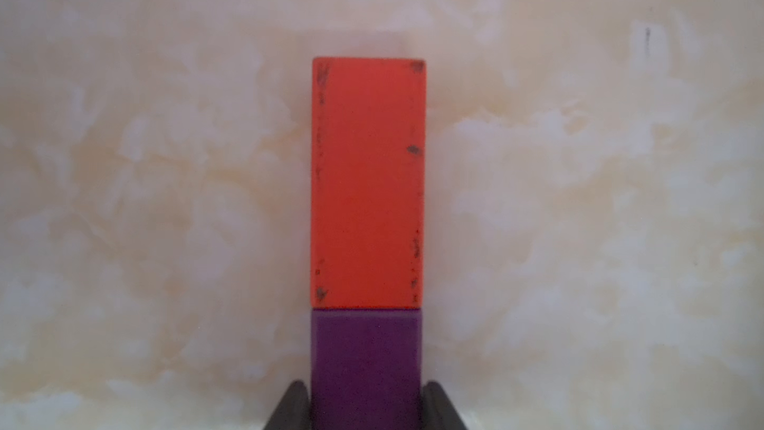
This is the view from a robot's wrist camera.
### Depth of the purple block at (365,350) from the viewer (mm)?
90

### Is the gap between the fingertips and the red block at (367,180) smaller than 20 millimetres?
nope

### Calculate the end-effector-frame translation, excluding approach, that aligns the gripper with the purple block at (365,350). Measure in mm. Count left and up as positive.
(0, 15)

